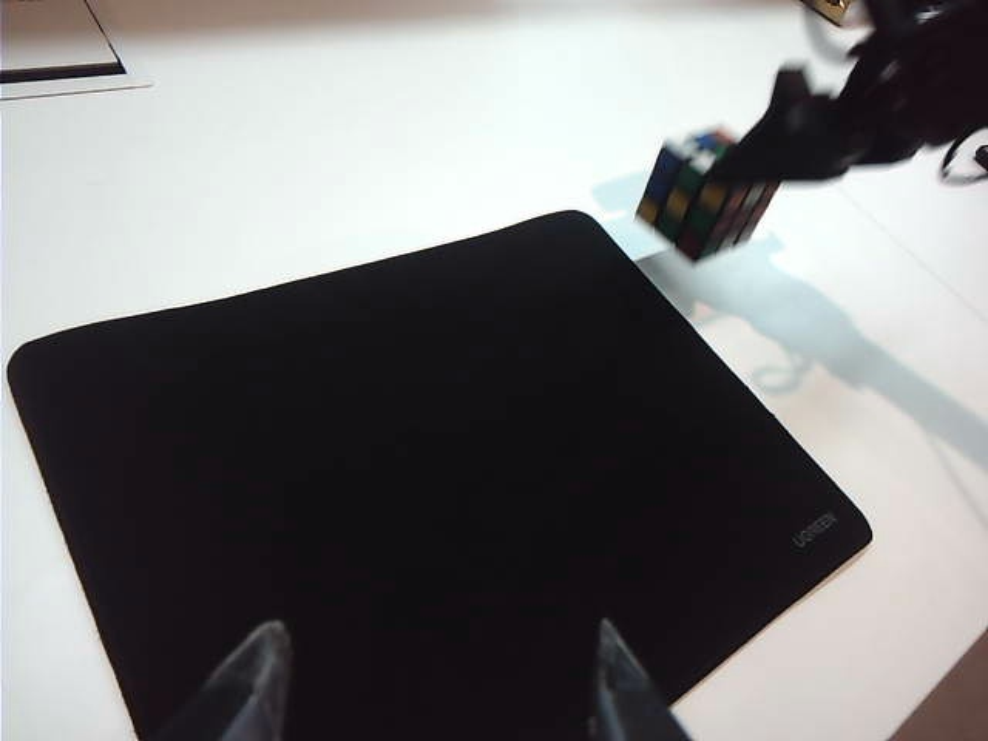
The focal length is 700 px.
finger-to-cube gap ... 38.4 centimetres
